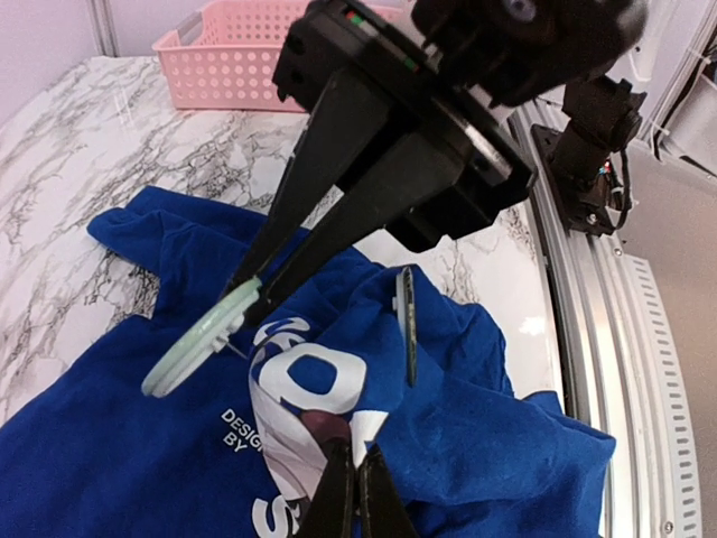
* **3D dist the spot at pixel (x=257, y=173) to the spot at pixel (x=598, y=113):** 349mm
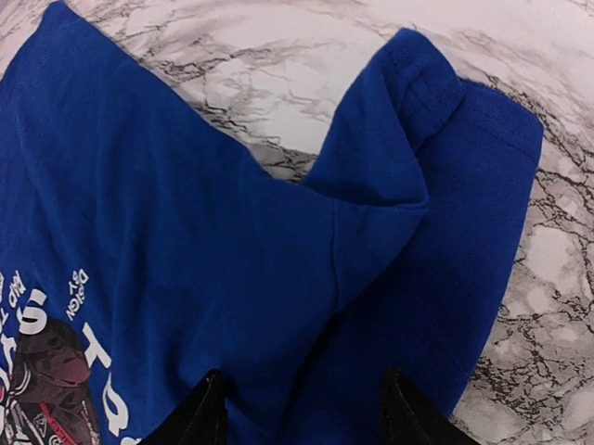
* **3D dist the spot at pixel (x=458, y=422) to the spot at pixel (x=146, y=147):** 181mm
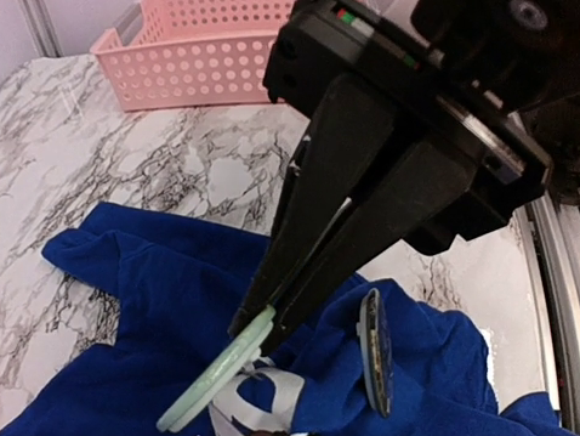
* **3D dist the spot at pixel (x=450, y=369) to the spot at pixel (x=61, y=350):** 252mm
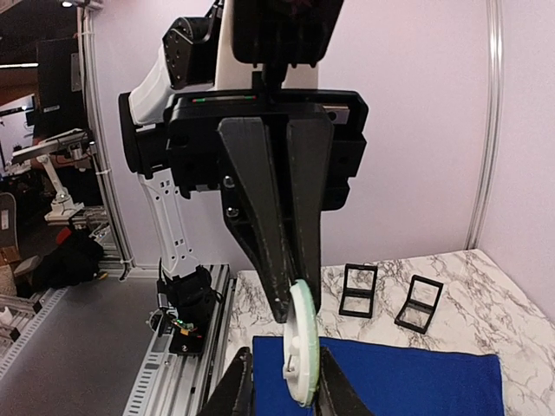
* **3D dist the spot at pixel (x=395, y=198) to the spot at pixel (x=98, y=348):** 782mm
